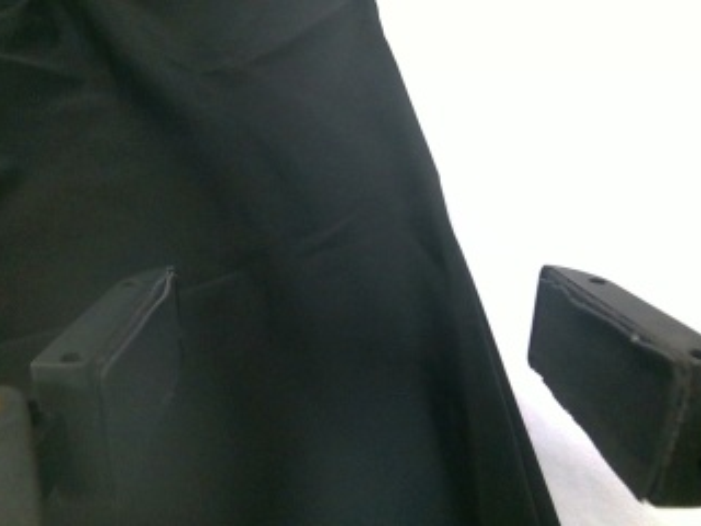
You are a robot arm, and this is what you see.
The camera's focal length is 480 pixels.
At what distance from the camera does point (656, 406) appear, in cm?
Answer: Approximately 7.0 cm.
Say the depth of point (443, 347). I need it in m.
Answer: Approximately 0.124 m.
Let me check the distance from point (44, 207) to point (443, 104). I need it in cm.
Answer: It's about 15.4 cm.
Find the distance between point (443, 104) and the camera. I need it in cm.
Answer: Point (443, 104) sits about 18.9 cm away.
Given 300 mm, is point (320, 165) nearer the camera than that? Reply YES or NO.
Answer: YES
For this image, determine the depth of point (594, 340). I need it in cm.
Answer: The depth is 8.2 cm.
